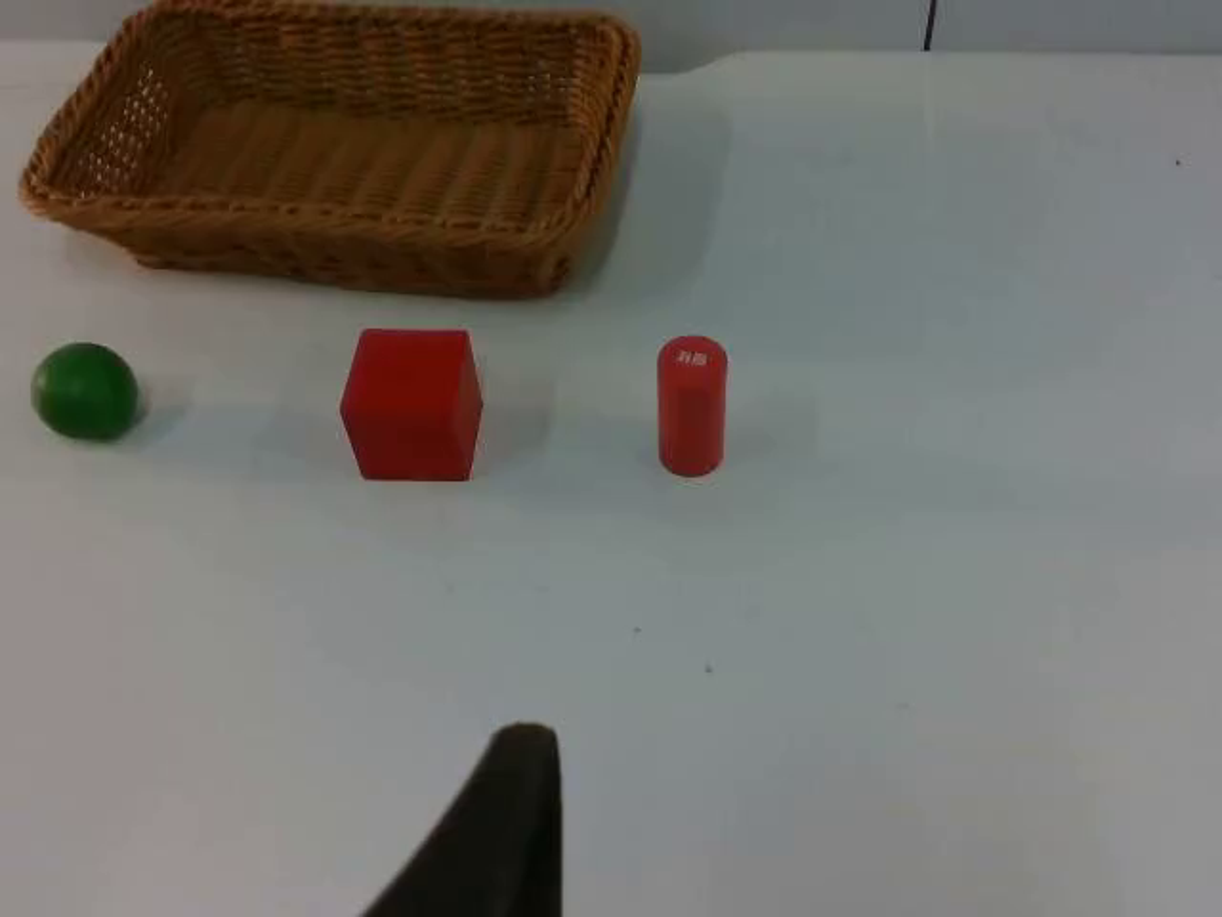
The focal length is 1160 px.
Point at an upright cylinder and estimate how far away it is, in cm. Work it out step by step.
Position in the image: (692, 405)
Edge pixels: (657, 406), (726, 406)
Apparent span = 726 - 657 = 69 px
True span ≈ 2.9 cm
Distance = focal length × true span / apparent span = 1160 × 2.9 / 69 = 48.8 cm
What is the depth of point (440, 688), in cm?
45.2
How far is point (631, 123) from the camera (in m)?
0.698
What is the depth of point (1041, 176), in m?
0.644
